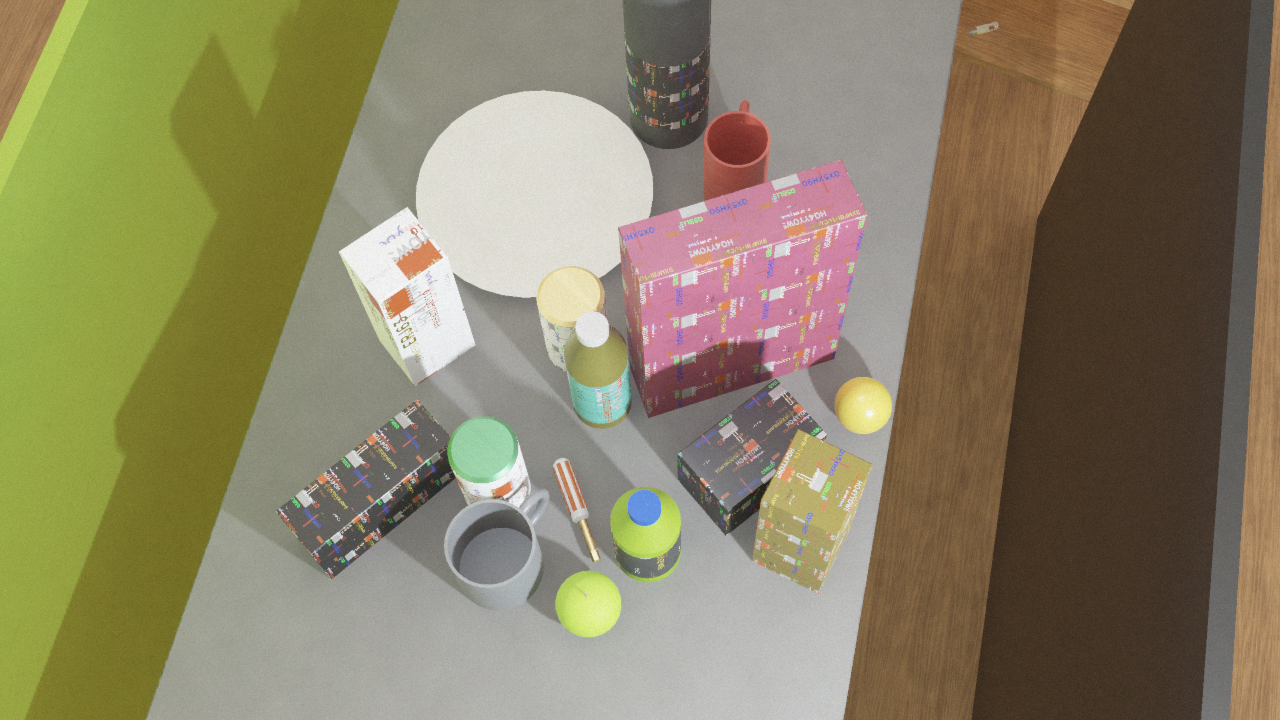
From the lens, point <172, 699> is about 4.6 ft away.
From the lens, the mug at <735, 148> is about 5.2 ft away.
The distance between the lens and point <499, 263> is 5.1 ft.
The z-distance from the camera to point <718, 161> is 4.9 ft.
Comparing the box at <808, 510> and point <145, 154>, the more distant object is point <145, 154>.
The camera is separated from point <471, 503> by 4.6 ft.
